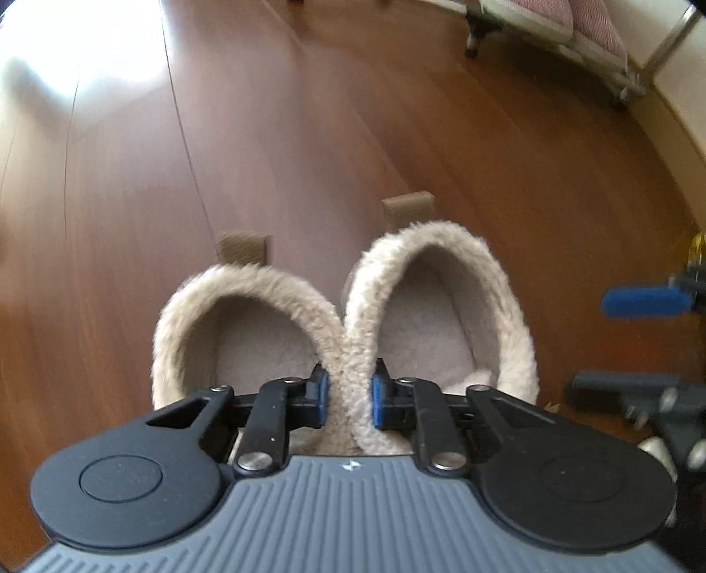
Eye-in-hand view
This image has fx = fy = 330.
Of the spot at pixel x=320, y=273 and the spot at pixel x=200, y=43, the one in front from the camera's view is the spot at pixel x=320, y=273.
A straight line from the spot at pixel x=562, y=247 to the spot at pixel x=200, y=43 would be 16.1 inches long.
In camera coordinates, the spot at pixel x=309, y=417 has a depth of 3.8 inches.
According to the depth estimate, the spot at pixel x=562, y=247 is 8.8 inches from the camera.
